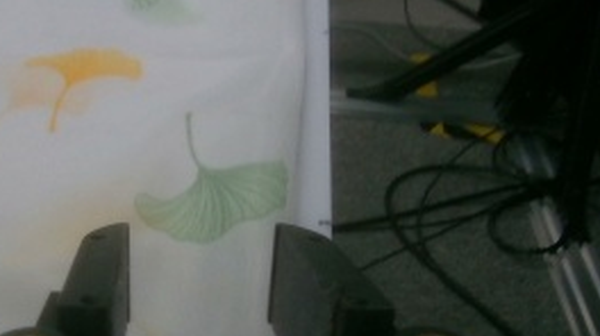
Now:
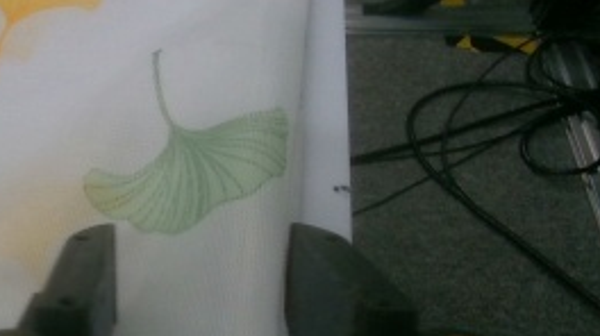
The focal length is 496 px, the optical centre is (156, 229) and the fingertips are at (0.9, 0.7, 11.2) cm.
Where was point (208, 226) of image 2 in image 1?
[230, 233]
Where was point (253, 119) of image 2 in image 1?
[261, 165]
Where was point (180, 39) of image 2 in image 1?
[205, 106]
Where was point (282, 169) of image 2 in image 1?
[284, 203]
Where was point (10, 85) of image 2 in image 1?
[68, 131]
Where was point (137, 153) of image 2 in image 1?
[173, 184]
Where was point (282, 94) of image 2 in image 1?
[283, 150]
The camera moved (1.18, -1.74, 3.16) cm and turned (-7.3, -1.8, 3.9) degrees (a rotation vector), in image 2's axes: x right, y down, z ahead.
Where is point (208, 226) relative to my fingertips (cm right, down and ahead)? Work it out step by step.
Match in image 1: (230, 233)
Lens distortion: small
With the camera's turn undone = (230, 233) rotated by (7.3, 1.8, -3.9) degrees = (245, 164)
Disparity in y = 164 - 226 = -62 px
Pixels from centre = 164 - 229 = -65 px
Depth = (focal length * move down - pixels from centre * move ahead) / disparity = (496 * (-1.74) - (-65) * 3.16) / (-62) = (-863.04 - (-205.4)) / (-62) = -657.64 / (-62) = 10.6 cm
Right of the camera = (x - centre x) * depth / focal length = (208 - 156) * 10.6 / 496 = 1.1 cm
Down from the camera = (y - centre y) * depth / focal length = (226 - 229) * 10.6 / 496 = -0.1 cm
From the fingertips = (right, down, depth) - fingertips = (1.1, -0.1, 10.6) - (0.9, 0.7, 11.2) = (0.2, -0.8, -0.6) cm
Between the fingers? yes
